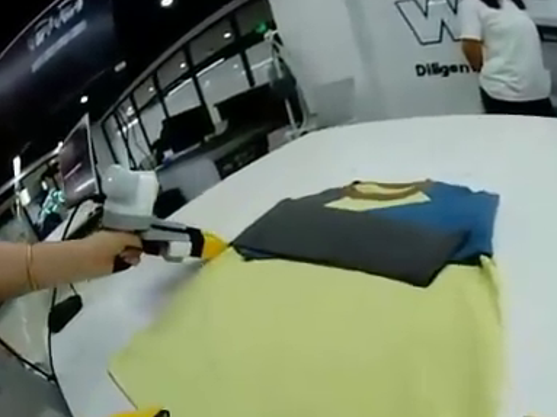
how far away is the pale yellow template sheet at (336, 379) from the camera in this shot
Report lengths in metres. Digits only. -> 0.180
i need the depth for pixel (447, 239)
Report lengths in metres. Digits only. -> 0.273
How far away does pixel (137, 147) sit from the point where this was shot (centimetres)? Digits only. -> 561.9
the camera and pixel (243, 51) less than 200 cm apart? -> No
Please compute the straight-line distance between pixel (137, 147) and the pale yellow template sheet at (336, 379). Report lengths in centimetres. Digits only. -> 630.8
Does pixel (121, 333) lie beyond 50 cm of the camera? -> No
